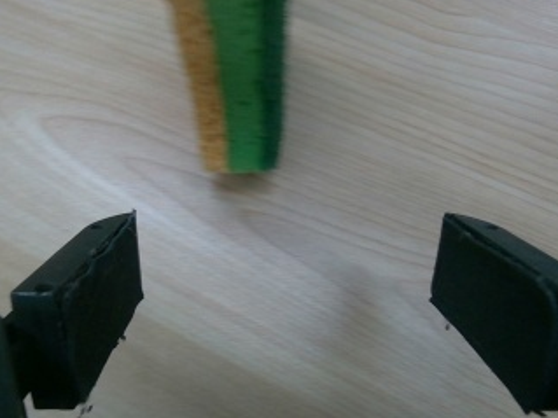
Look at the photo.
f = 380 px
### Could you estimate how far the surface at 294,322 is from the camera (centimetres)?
About 12.9 centimetres

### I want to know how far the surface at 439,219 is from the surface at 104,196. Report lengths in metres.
About 0.125 metres

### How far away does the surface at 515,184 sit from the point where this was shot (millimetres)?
About 152 millimetres

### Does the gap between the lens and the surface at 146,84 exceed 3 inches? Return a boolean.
True

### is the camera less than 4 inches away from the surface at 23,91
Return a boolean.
False

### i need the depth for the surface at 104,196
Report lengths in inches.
About 5.4 inches

